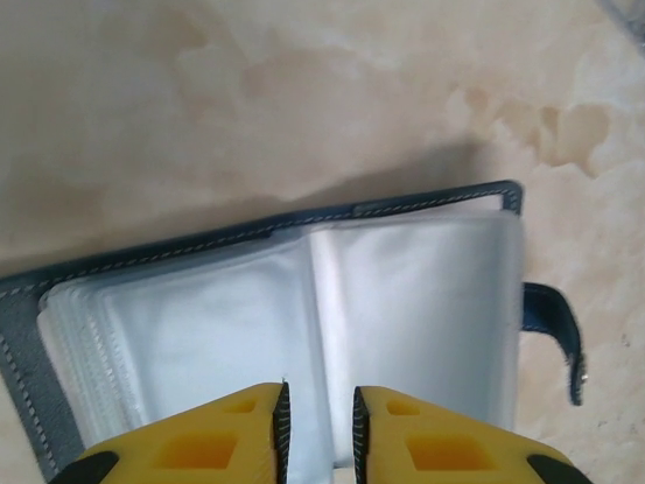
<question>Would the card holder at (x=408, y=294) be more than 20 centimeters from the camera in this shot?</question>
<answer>nope</answer>
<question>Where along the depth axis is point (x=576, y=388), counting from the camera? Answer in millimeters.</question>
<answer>Approximately 143 millimeters.</answer>
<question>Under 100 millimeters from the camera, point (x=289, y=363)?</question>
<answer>nope</answer>
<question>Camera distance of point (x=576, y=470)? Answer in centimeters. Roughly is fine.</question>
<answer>6 centimeters from the camera.</answer>
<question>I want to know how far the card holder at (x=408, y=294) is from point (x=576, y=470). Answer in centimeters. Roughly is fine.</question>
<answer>Somewhere around 8 centimeters.</answer>
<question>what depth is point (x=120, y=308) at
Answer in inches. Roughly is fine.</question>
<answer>Somewhere near 5 inches.</answer>
